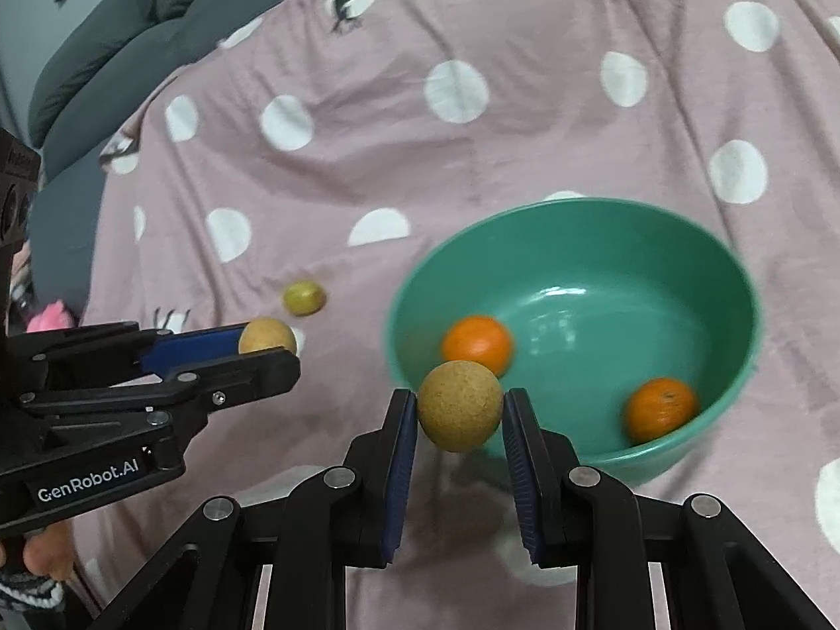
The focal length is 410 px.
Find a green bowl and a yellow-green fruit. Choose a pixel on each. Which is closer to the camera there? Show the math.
Green bowl: at (610, 297), depth ≈ 29.4 cm
Yellow-green fruit: at (459, 398), depth ≈ 11.3 cm
Compare the depths: 11.3 < 29.4
Closer to the camera: yellow-green fruit
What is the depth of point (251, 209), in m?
0.459
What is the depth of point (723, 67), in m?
0.326
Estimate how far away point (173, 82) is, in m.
0.447
